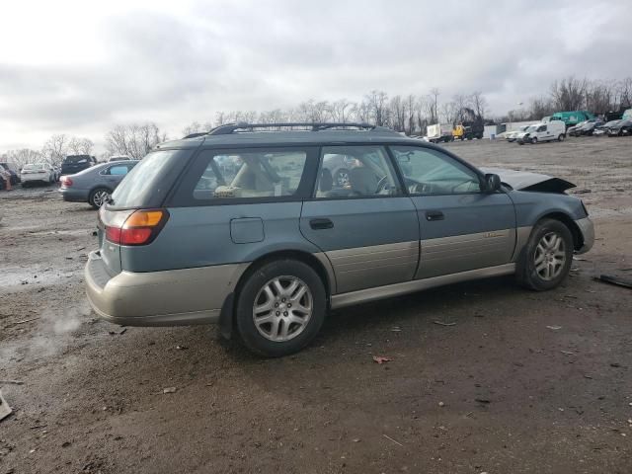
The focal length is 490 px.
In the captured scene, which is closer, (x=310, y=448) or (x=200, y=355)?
(x=310, y=448)

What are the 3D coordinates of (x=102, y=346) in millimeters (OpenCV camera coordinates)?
(-1868, 954, 4281)

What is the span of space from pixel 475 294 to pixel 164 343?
313 centimetres

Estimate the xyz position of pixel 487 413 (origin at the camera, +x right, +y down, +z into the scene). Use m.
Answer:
(1.03, 1.06, 2.95)

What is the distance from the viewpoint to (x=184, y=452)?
2.71 m

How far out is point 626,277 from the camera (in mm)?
5418

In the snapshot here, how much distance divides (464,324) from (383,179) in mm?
1477

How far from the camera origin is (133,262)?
339 cm

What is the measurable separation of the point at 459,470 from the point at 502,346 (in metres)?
1.63

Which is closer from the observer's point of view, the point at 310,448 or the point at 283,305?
the point at 310,448

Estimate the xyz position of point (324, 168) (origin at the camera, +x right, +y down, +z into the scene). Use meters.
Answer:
(0.07, -0.57, 4.06)

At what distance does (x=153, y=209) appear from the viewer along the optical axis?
3.44 m

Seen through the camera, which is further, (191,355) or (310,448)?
(191,355)

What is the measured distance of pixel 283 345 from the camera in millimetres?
3812

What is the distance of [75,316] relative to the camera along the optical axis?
5.06m

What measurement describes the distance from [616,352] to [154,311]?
3.40m

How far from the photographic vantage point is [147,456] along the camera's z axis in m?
2.69

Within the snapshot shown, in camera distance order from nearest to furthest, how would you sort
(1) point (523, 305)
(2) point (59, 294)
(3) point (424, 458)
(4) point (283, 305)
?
(3) point (424, 458) < (4) point (283, 305) < (1) point (523, 305) < (2) point (59, 294)

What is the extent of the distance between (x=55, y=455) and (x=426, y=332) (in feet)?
9.35

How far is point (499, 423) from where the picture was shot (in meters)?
2.85

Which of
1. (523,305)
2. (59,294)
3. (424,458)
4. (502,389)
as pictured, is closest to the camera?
(424,458)

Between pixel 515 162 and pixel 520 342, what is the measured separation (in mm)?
25276

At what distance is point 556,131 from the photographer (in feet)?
151
